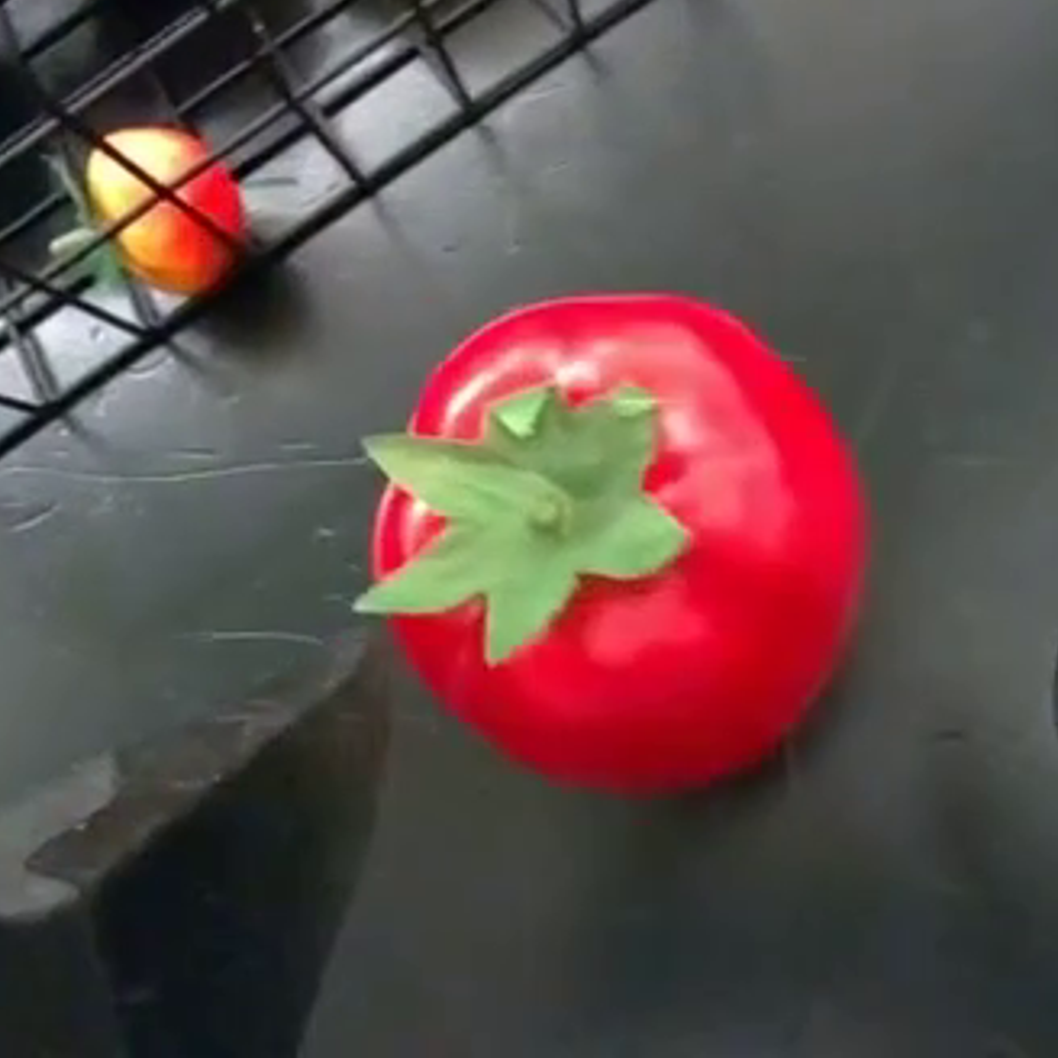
From this vantage point, how far off is the red tomato located at (x=620, y=524)?
(A) 0.075 m
(B) 0.121 m
Answer:
B
Does the width of the red tomato located at (x=620, y=524) exceed 0.043 m?
(A) No
(B) Yes
Answer:
B
